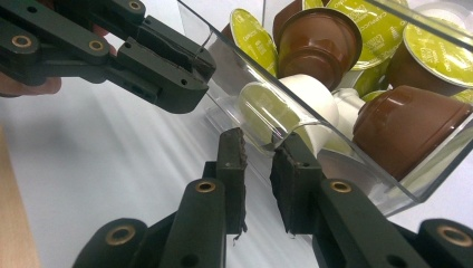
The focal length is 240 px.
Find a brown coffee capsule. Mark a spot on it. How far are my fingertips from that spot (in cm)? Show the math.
Where the fingertips would meet: pixel (255, 152), depth ≈ 11.2 cm
Brown coffee capsule: pixel (407, 120), depth ≈ 8.5 cm
Forward = object depth - fingertip depth = 8.5 - 11.2 = -2.7 cm
Right of the fingertips ≈ 5.2 cm
Down from the fingertips ≈ -1.3 cm
Straight-line distance = √(forward² + right² + down²) = √((-2.7)² + 5.2² + (-1.3)²) = 6.0 cm
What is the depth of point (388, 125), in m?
0.088
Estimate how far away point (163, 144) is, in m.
0.205
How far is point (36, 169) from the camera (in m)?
0.195
